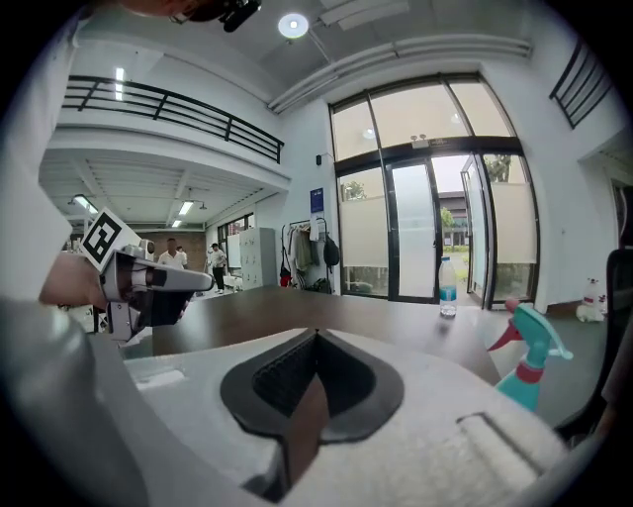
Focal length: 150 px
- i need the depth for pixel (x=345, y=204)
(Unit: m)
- 2.711 m
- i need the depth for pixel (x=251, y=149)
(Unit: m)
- 2.448 m
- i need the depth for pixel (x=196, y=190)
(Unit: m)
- 2.730 m
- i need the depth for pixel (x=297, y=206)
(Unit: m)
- 2.942 m
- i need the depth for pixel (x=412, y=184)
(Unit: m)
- 2.046 m
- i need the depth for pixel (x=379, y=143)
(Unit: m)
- 2.188 m
